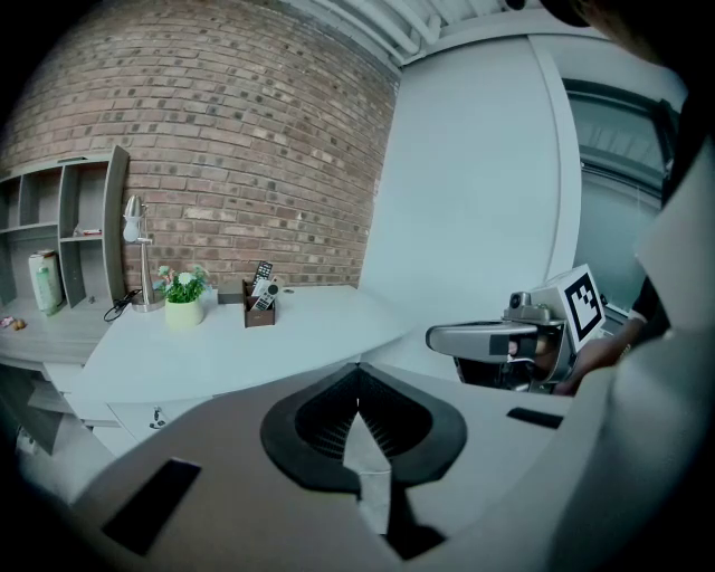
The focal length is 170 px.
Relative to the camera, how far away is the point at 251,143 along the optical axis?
568 mm

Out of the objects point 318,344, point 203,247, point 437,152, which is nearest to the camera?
point 318,344

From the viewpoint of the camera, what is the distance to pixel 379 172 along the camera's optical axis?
42.29 inches

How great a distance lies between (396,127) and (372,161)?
1.204 feet

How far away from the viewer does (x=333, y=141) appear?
0.800 metres

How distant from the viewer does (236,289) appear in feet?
2.058

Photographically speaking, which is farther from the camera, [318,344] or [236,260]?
[236,260]

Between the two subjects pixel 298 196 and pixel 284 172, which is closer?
pixel 284 172

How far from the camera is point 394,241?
1.041 m

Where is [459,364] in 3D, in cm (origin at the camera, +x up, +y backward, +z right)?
(-9.7, -16.9, 12.3)

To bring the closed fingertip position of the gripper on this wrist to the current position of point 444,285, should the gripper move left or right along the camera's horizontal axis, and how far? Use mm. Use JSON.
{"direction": "right", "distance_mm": 449}

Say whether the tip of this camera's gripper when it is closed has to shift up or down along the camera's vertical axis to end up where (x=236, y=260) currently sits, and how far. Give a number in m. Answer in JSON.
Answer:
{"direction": "up", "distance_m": 0.160}

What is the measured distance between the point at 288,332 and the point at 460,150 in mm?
1195

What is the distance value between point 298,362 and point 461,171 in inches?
43.29

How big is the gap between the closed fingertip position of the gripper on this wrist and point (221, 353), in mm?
456

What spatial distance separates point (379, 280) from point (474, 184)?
0.794 meters

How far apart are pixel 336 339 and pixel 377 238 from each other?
2.628 ft

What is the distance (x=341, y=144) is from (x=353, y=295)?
926mm

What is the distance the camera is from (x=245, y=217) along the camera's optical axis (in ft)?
2.225

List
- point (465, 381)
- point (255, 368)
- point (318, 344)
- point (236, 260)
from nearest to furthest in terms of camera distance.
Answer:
1. point (465, 381)
2. point (255, 368)
3. point (318, 344)
4. point (236, 260)

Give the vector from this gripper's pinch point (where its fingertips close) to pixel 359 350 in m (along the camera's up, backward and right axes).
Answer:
(-0.168, -0.421, 0.005)

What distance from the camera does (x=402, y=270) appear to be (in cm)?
100.1

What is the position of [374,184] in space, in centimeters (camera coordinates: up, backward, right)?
(69.0, -108.6, 13.7)

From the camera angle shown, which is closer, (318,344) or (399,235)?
(318,344)

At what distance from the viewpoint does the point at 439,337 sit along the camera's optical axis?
14.4cm

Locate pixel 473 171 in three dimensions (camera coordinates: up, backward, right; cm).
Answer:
(56.1, -65.5, 59.2)

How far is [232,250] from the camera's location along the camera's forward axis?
0.690 meters
